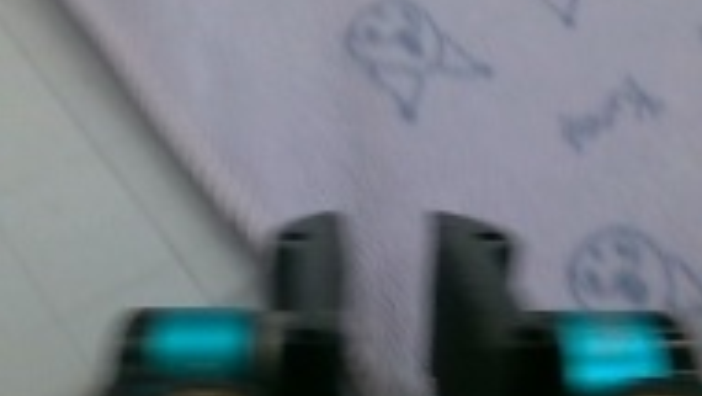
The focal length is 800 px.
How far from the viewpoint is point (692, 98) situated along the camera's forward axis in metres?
0.169

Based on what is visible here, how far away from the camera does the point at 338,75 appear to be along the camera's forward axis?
14.0 cm

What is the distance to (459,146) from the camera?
5.36 inches

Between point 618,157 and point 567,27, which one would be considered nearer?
point 618,157

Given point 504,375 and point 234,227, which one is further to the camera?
point 234,227

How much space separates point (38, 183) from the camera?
0.123 m

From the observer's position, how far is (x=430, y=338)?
9.5 centimetres

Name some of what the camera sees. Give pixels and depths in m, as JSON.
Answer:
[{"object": "cloth", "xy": [559, 24], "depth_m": 0.174}]

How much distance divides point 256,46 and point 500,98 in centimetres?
4.6

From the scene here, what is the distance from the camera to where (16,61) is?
0.137 metres

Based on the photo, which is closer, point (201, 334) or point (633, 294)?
point (201, 334)

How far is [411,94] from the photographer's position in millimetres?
144

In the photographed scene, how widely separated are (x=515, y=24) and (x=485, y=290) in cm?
10.0

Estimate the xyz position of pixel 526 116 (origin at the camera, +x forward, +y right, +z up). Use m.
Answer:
(0.149, 0.032, 0.015)

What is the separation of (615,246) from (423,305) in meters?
0.040

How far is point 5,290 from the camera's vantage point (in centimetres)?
11.1

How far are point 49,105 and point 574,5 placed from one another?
11.2 centimetres

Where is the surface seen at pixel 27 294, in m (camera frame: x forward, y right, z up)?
(0.112, -0.046, -0.014)
